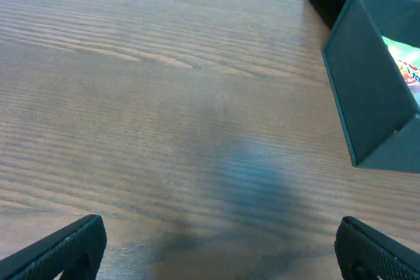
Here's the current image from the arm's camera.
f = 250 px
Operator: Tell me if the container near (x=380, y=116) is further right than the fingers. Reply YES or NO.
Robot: YES
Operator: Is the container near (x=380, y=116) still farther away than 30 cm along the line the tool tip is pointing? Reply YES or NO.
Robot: NO
